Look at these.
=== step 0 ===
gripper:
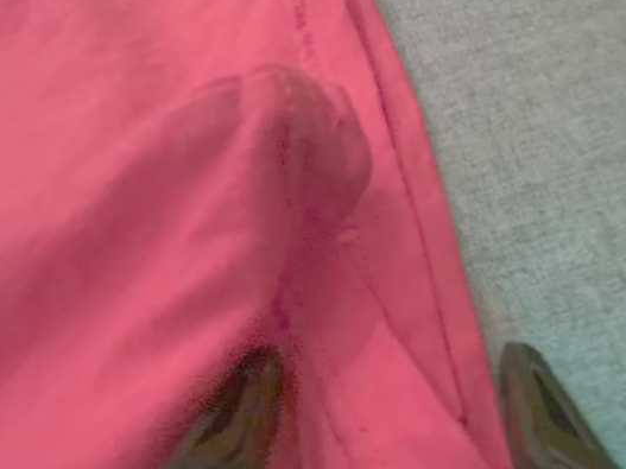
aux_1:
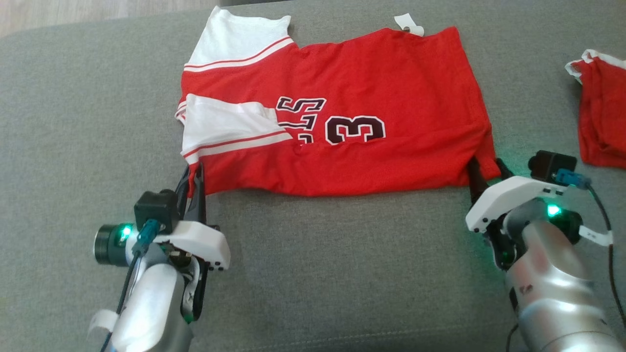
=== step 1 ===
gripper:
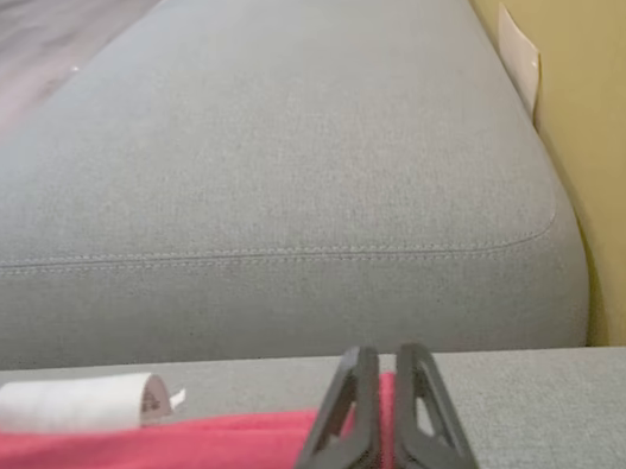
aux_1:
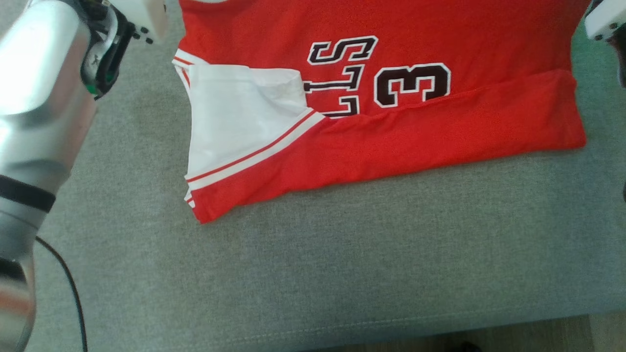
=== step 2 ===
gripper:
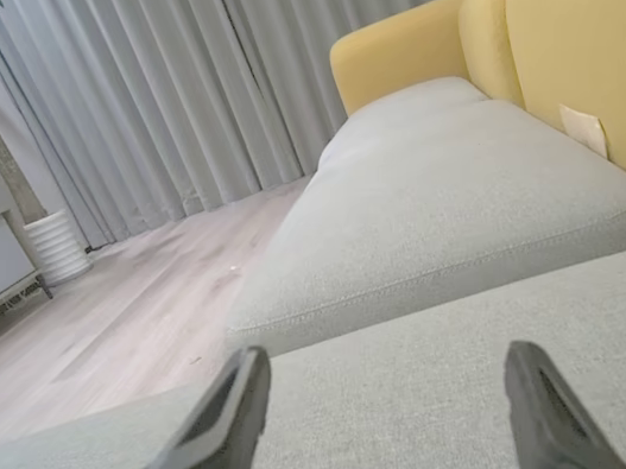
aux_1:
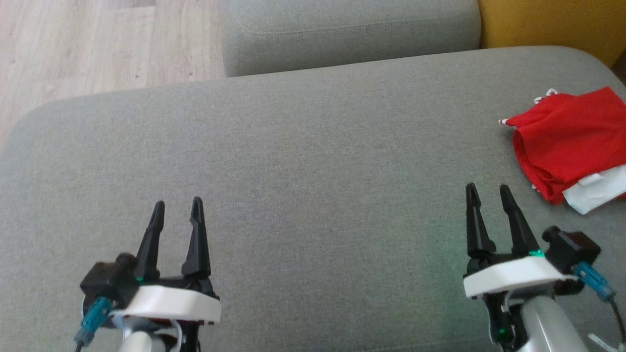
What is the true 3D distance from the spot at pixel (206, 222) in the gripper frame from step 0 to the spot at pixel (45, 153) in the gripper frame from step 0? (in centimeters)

8.0 cm

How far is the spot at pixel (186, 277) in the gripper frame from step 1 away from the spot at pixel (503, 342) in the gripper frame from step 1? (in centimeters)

24.1 cm

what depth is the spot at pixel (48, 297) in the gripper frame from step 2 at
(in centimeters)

322.2 cm

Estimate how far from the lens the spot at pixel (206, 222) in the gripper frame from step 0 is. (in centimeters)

9.4 cm

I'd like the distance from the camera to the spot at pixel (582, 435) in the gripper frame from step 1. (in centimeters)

22.6 cm

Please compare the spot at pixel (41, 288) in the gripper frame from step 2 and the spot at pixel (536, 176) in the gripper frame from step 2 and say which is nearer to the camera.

the spot at pixel (536, 176) in the gripper frame from step 2

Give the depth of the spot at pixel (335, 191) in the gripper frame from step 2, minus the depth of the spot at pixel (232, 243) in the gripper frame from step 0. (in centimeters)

98.8 cm

